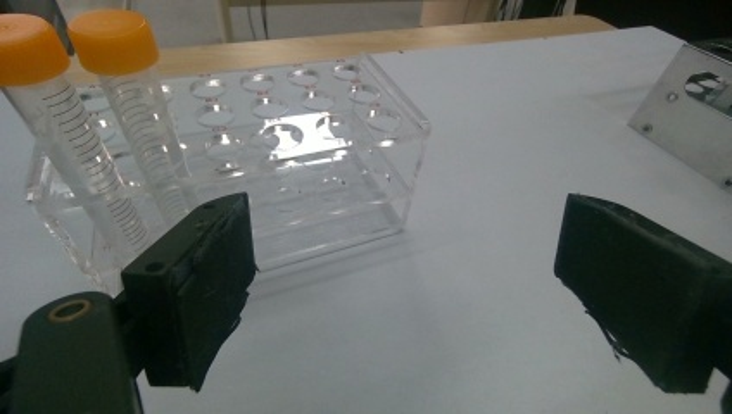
does the spot at pixel 503,178 sit further than 60 cm away from the lens
True or false?
=> False
Estimate the distance that separates the spot at pixel 197,261 and the spot at pixel 503,178. Give it in centimetres. Round it.
=> Approximately 24 cm
Determine whether the spot at pixel 453,43 is positioned at a distance of less than 80 cm from the camera. True or false?
=> True
Which one is farther, camera-wise: the spot at pixel 52,104 or the spot at pixel 325,21?
=> The spot at pixel 325,21
distance camera the spot at pixel 197,261
Give it in centimetres. Round it.
=> Approximately 7 cm
